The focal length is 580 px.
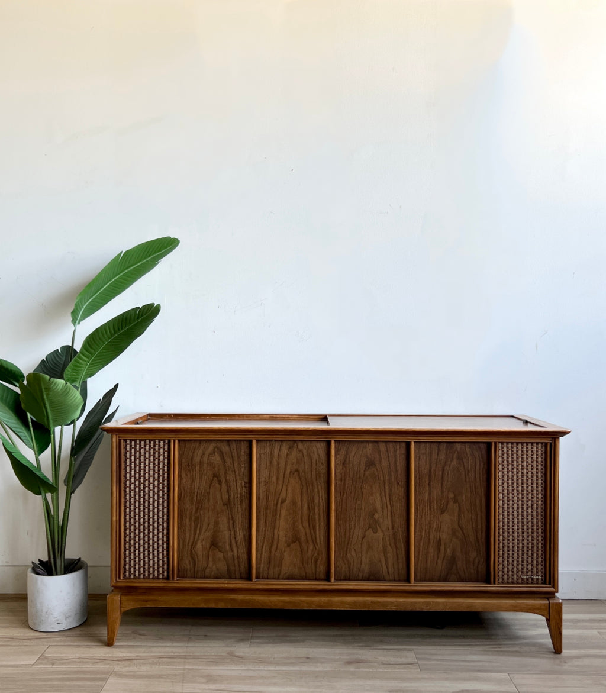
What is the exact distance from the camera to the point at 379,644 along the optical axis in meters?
1.94

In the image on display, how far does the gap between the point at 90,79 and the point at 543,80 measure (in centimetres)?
188

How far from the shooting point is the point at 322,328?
239 centimetres

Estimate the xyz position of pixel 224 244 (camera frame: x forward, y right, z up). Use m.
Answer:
(2.40, -0.33, 0.43)

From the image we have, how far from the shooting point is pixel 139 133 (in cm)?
240

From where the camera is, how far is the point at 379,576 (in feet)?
6.34

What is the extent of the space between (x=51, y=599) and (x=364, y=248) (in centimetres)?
176

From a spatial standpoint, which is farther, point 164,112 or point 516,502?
point 164,112

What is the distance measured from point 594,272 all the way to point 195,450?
175 centimetres

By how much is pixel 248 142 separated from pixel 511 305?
4.20 ft

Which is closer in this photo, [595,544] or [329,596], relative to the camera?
[329,596]

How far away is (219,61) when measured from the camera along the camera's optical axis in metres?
2.40

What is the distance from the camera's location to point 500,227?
2.39 metres

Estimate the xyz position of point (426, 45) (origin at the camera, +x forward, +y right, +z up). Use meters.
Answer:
(2.38, 0.51, 1.24)

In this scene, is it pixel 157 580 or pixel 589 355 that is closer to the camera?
pixel 157 580

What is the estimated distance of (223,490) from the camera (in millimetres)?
1963

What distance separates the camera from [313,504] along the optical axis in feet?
6.40

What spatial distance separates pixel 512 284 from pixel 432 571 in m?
1.19

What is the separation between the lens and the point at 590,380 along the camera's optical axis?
7.80 feet

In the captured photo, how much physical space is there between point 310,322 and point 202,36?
1.27 m

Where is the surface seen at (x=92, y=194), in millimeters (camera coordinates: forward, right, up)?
(2412, -882, 636)
